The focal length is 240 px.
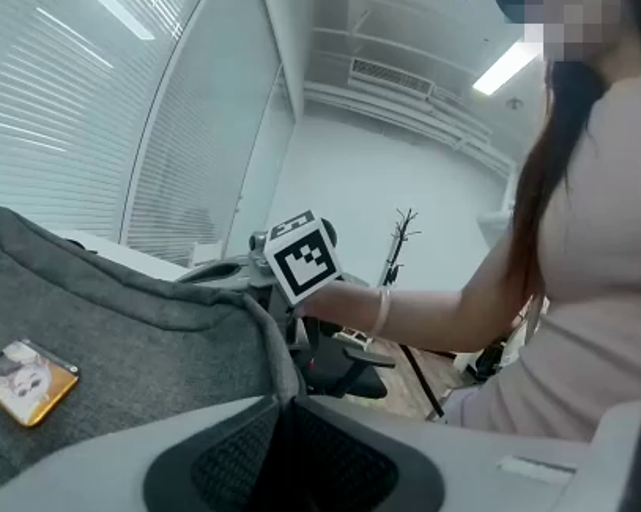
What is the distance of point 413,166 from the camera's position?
9.898ft

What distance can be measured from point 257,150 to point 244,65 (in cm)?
72.0

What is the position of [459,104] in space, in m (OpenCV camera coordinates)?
(1.711, -1.837, 2.529)

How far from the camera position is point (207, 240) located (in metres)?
1.418

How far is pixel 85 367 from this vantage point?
0.311ft

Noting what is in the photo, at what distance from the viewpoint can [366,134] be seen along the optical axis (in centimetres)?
299.1

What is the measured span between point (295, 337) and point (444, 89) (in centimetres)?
333.7

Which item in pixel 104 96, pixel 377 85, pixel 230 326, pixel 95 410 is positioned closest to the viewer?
pixel 95 410

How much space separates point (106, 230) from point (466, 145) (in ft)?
11.955

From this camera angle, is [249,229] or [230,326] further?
[249,229]

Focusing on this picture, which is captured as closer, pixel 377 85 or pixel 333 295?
pixel 333 295

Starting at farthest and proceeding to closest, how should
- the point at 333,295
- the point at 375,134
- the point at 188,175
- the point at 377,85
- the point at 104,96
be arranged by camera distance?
the point at 375,134
the point at 377,85
the point at 188,175
the point at 104,96
the point at 333,295

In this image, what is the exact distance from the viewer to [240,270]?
26.1 cm

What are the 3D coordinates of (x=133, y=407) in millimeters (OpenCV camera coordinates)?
(-105, 86, 94)

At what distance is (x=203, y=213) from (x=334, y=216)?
192.0 centimetres

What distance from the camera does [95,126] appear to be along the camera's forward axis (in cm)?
46.0

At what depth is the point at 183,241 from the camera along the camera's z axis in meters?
1.138

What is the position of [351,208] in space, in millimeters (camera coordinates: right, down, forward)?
(398, -593, 2997)

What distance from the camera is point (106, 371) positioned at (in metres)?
0.101

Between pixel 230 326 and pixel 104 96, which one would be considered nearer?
pixel 230 326

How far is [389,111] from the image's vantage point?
8.740 feet

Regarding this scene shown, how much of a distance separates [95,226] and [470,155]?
147.78 inches

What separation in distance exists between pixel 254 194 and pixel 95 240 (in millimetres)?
1710
